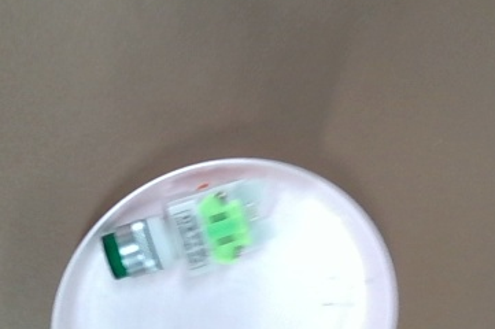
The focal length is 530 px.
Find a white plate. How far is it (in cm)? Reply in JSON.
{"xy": [318, 285], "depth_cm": 31.1}
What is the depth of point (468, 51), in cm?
30.7
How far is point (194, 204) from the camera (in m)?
0.252
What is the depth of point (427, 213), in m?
0.324
